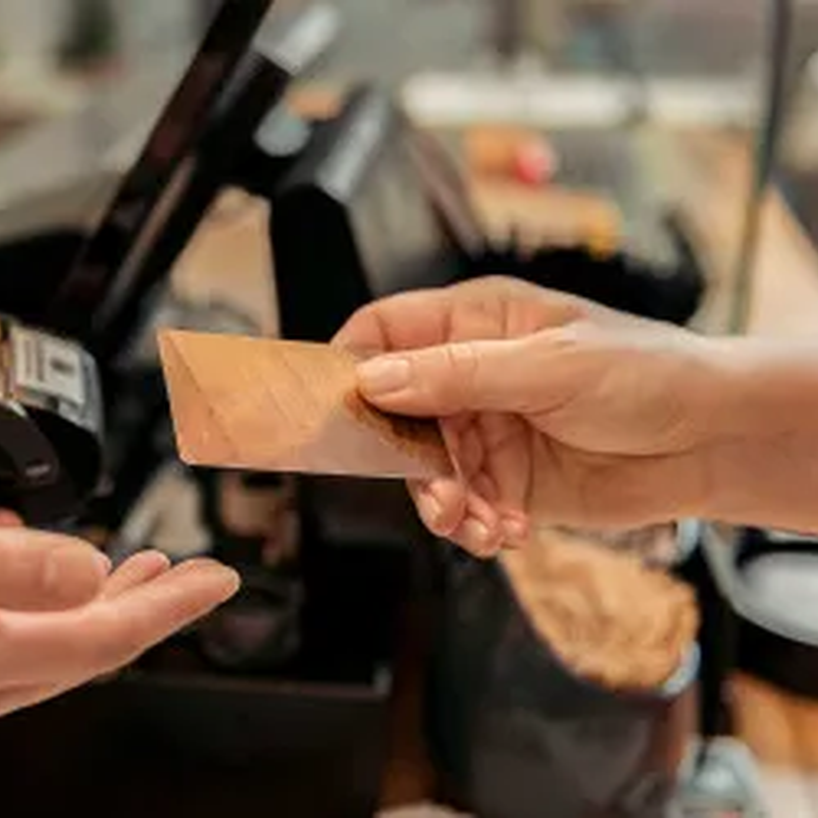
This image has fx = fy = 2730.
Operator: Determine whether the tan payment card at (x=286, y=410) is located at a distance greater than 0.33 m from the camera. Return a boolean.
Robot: True
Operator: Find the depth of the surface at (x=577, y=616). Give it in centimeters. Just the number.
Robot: 90.7
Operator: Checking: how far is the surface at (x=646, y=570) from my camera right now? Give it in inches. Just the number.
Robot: 37.0
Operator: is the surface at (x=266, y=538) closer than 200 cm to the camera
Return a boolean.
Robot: True
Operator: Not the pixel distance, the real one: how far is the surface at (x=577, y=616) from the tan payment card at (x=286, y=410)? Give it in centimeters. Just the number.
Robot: 16.2
